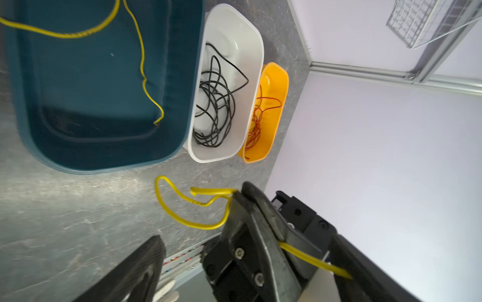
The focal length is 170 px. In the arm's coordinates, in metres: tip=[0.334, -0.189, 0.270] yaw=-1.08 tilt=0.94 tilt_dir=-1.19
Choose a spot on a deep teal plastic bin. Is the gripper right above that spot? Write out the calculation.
Deep teal plastic bin: pixel (87, 113)
Where the gripper would land: (242, 247)
Offset right in the picture ≈ 0.008 m (measured parallel to the ground, though from here the point appears left of the landing spot)
Offset up in the picture ≈ 0.015 m
Picture right, in the arm's axes = (cos(yaw), sin(yaw)) = (cos(-1.08), sin(-1.08)) = (0.471, -0.882)
Picture up, in the arm's axes = (-sin(yaw), cos(yaw)) = (0.882, 0.471)
Move = offset right · picture right + offset up · picture up = 0.008 · (0.471, -0.882) + 0.015 · (0.882, 0.471) = (0.017, 0.000) m
New position = tip + move = (0.334, -0.189) + (0.017, 0.000) = (0.351, -0.189) m
Distance to move = √(0.017² + 0.000²) = 0.017 m
Lined up (within 0.02 m)? 0.017 < 0.02, so yes
